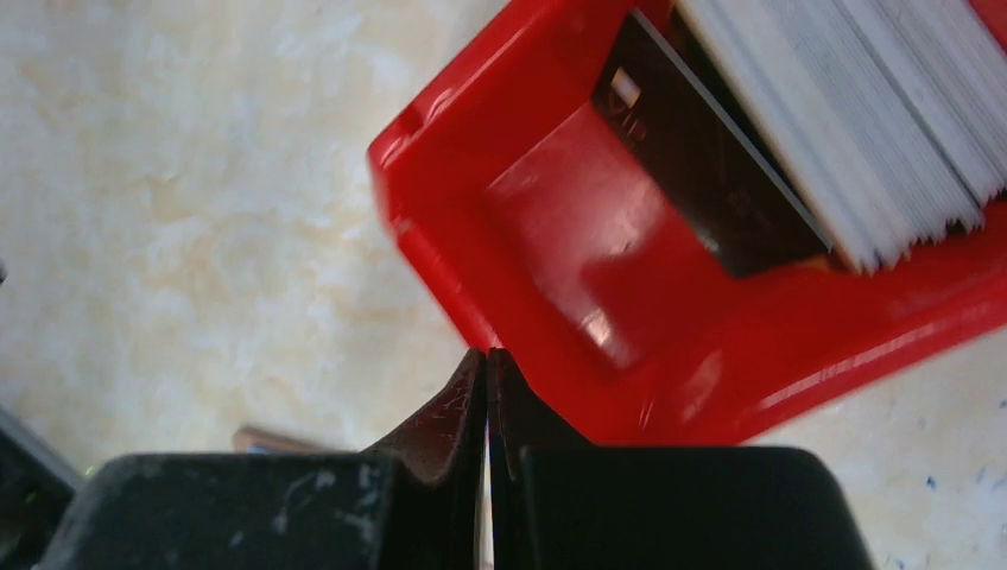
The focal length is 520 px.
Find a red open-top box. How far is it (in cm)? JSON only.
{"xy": [665, 309], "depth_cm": 19.7}
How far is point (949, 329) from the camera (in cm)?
11.0
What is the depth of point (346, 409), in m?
0.27
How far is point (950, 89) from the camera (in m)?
0.11
